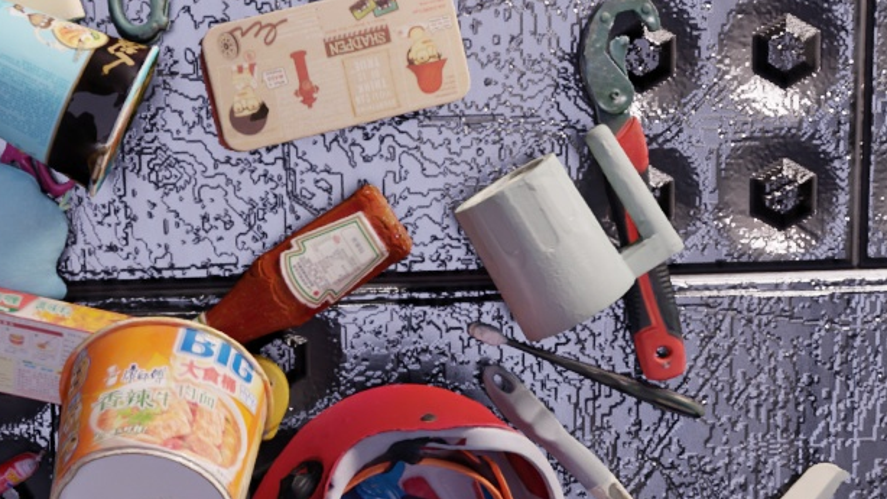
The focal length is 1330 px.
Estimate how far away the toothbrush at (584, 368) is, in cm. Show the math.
Edge pixels: (467, 327), (704, 413)
Real size parallel to the image plane: about 18.0 cm
Apparent size = sqrt((704 - 467)^2 + (413 - 327)^2) = 252 px
Distance from the camera = focal length * real size / apparent size = 1330 * 18.0 / 252 = 95.0 cm
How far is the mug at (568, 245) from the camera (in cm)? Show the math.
Edge pixels: (493, 281), (647, 184)
Real size parallel to the image plane: about 12.3 cm
Apparent size = sqrt((647 - 493)^2 + (281 - 184)^2) = 182 px
Distance from the camera = focal length * real size / apparent size = 1330 * 12.3 / 182 = 89.9 cm
